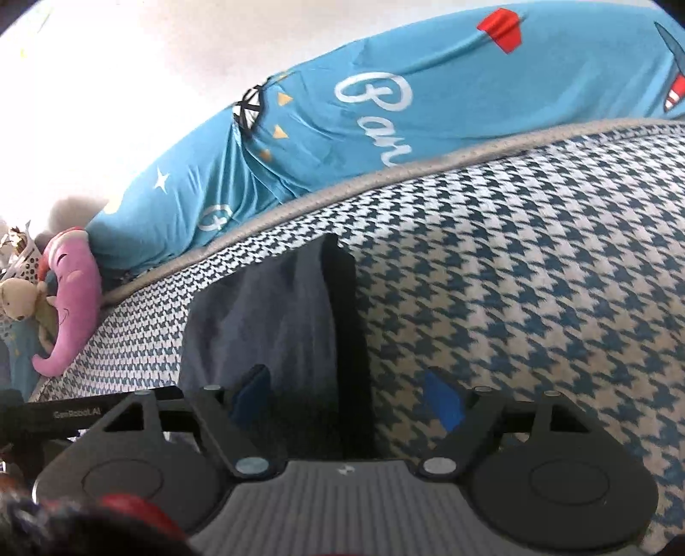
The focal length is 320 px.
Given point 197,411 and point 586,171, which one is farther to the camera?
point 586,171

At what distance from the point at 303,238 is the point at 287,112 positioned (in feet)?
0.55

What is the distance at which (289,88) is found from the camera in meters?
0.34

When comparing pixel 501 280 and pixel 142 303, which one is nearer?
pixel 501 280

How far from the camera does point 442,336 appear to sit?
0.667 feet

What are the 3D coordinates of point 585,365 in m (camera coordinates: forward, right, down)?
(0.143, 0.138, 0.038)

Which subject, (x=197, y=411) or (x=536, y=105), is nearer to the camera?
(x=197, y=411)

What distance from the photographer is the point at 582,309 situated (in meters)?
0.16

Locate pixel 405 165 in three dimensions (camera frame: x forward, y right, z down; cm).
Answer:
(34.5, 7.0, -15.4)

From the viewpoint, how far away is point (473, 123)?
300 mm

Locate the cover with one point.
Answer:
(514, 278)

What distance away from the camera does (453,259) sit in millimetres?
234

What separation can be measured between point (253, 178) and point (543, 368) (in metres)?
0.40

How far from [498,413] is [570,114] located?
37.3 cm

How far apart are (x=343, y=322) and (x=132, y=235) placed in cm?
54.2

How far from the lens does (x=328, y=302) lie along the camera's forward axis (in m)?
0.20

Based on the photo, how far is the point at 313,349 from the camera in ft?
0.65

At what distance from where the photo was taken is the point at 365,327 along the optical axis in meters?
0.24
